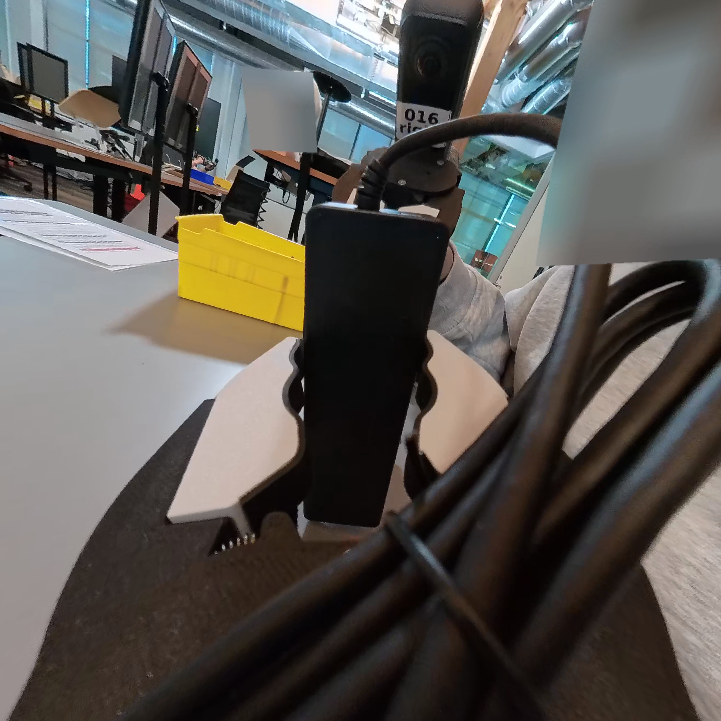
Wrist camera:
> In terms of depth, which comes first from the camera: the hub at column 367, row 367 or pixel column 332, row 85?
the hub at column 367, row 367
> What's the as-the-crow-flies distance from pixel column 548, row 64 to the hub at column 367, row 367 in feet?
approximately 11.4 ft
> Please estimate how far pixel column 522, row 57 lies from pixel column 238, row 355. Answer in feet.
approximately 11.0 ft
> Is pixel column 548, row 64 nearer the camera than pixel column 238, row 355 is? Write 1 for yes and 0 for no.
0
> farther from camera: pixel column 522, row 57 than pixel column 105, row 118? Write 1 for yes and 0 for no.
1
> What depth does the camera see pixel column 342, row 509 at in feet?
approximately 0.5 ft
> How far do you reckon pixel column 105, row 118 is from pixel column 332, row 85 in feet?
approximately 5.8 ft
